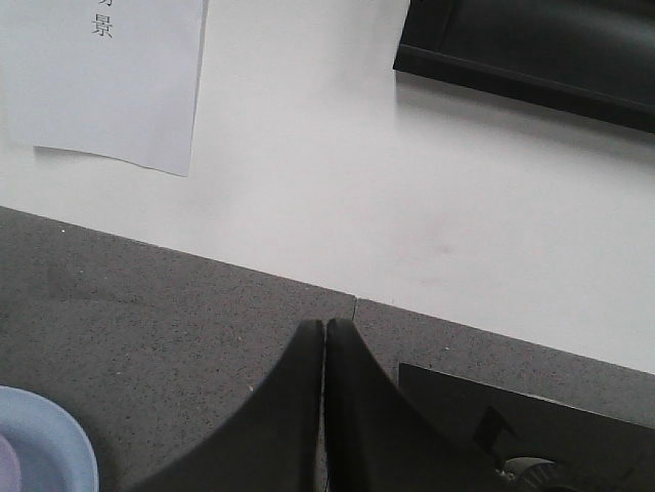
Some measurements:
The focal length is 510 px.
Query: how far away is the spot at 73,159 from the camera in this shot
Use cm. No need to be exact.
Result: 63 cm.
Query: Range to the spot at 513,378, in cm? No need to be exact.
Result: 59 cm.
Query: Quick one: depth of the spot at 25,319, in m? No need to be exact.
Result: 0.52 m.
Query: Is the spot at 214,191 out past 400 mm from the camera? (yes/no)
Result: Yes.
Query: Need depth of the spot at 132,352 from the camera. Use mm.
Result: 516 mm.
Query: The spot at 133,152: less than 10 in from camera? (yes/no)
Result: No.
